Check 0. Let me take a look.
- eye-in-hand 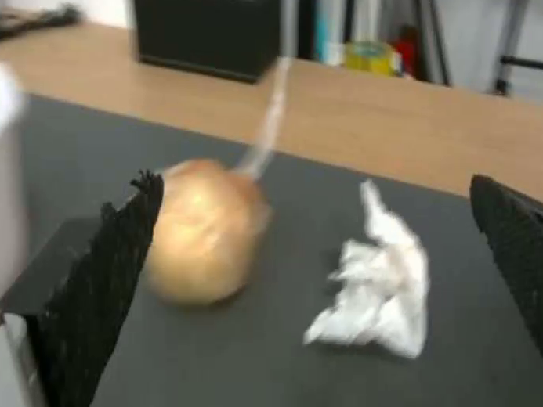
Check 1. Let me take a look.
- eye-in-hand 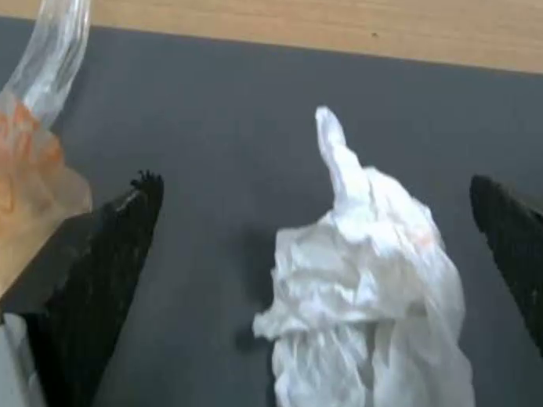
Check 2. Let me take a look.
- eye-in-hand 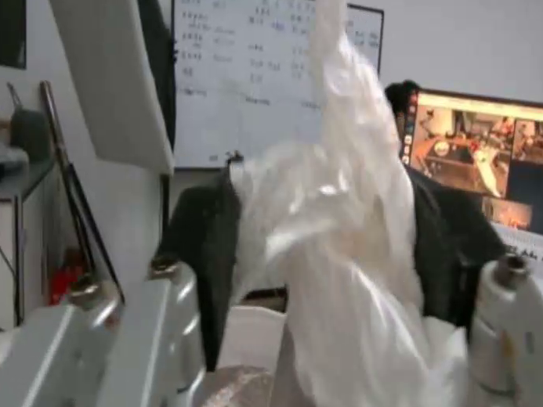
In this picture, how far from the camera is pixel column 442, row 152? 1.227 meters
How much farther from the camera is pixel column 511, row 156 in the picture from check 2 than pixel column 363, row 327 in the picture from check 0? 0.949 meters
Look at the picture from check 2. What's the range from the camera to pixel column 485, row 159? 1.196 meters
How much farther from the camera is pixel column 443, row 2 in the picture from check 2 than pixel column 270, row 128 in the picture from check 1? 3.062 meters
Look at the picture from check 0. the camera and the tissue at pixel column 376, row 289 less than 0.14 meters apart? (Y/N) N
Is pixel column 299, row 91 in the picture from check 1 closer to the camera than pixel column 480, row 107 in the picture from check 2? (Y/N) Y
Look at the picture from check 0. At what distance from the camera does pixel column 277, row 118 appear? 0.458 meters
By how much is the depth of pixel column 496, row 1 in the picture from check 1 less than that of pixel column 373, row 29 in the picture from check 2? 2.788 meters
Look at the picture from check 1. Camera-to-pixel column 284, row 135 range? 0.177 meters
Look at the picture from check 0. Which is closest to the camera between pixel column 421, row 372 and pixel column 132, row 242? pixel column 132, row 242
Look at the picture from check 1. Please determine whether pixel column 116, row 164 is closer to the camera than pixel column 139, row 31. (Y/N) Y
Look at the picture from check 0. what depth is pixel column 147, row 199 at 0.119 meters
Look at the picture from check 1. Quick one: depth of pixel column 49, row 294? 0.075 meters
